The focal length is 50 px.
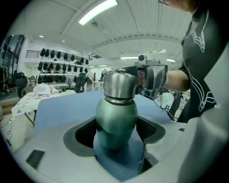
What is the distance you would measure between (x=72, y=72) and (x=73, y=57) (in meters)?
0.639

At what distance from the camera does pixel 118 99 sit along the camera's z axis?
3.27 inches

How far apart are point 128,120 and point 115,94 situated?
48mm

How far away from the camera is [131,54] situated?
10.617 ft

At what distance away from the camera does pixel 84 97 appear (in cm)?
34.0

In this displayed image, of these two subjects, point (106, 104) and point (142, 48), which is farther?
point (142, 48)

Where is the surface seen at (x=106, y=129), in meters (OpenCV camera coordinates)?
(-0.015, 0.066, 0.079)

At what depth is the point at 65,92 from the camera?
1.451m

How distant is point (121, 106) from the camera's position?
0.080 metres

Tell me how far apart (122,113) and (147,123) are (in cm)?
5.3

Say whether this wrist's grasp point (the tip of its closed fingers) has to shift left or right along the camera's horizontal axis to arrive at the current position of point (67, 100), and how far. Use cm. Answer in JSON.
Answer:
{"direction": "left", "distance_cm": 28.0}

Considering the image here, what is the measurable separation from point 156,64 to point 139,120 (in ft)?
0.461

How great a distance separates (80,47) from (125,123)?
3850mm

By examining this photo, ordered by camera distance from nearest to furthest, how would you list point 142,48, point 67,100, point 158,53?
point 158,53, point 67,100, point 142,48

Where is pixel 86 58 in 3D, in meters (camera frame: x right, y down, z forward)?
(-1.330, -1.472, 2.074)

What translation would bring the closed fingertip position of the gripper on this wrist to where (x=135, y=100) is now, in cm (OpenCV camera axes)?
(13.8, 2.2, 26.4)

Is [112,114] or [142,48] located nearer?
[112,114]

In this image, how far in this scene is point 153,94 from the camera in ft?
0.442

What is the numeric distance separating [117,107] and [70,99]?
0.336m

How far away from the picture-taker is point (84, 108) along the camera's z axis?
0.212 m

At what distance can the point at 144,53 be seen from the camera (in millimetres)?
2680

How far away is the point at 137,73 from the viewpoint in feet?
0.464

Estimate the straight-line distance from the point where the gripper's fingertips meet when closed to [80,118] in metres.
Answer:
0.139

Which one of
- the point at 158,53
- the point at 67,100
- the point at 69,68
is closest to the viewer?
the point at 158,53

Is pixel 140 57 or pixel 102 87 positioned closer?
pixel 140 57

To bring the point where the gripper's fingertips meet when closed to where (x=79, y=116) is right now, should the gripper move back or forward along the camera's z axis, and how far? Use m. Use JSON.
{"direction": "forward", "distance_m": 0.050}

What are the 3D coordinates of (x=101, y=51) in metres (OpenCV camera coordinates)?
(-0.992, -2.649, 3.167)
